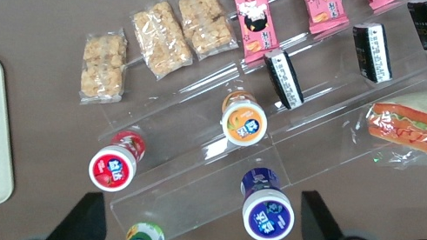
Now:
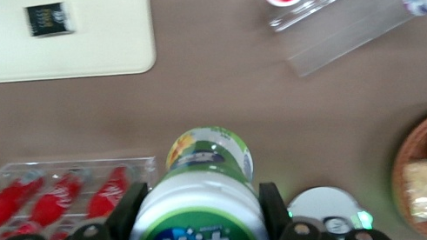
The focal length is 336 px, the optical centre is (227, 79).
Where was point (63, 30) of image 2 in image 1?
out of view
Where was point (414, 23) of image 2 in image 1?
[285, 172]
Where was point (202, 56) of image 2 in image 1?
[65, 189]
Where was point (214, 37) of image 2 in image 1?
[78, 171]
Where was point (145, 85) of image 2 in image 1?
[2, 215]
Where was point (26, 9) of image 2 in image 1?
out of view
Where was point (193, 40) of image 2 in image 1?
[56, 172]
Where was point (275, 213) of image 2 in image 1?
on the gripper
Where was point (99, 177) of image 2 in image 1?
out of view
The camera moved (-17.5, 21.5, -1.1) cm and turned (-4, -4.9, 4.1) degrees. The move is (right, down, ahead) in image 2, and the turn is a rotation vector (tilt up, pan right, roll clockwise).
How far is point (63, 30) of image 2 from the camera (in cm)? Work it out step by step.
In image 1: out of view, so can't triangulate
Estimated depth ≈ 61.8 cm
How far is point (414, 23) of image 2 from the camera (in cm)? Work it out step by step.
In image 1: (285, 172)
Lens distortion: small
With the camera's turn undone = (285, 172) rotated by (4, 4.9, -4.1) degrees = (320, 143)
Parallax in y = 143 - 23 = 120 px
Pixels from centre = 143 - 79 = 64 px
Depth = (focal length · move down - pixels from centre · move ahead) / parallax = (336 · 21.5 - 64 · (-1.1)) / 120 = (7224 - (-70.4)) / 120 = 7294.4 / 120 = 60.8 cm
